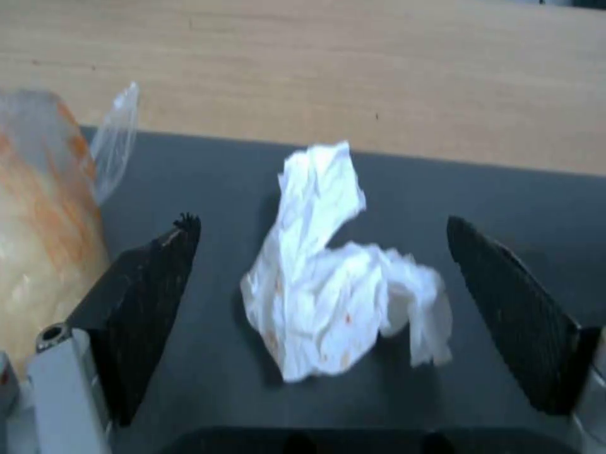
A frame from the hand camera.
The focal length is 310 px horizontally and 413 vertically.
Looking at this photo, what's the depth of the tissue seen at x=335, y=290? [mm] Roughly 106 millimeters.
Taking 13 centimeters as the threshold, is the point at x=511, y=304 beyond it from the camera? No
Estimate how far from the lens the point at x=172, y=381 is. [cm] 10.8 centimeters.
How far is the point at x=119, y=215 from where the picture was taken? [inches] I'd estimate 5.7 inches.
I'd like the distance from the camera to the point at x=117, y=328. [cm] The camera is 7.1 centimeters from the point at x=117, y=328.
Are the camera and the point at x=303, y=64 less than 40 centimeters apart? Yes
